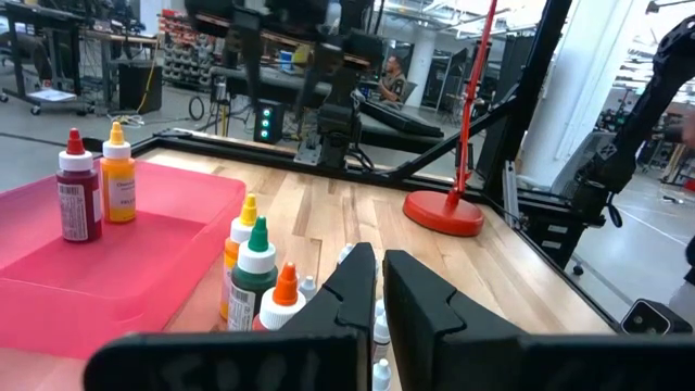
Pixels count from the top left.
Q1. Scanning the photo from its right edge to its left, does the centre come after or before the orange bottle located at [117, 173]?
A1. Before.

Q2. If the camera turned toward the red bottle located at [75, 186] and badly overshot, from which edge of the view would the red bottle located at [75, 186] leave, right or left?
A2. Right.

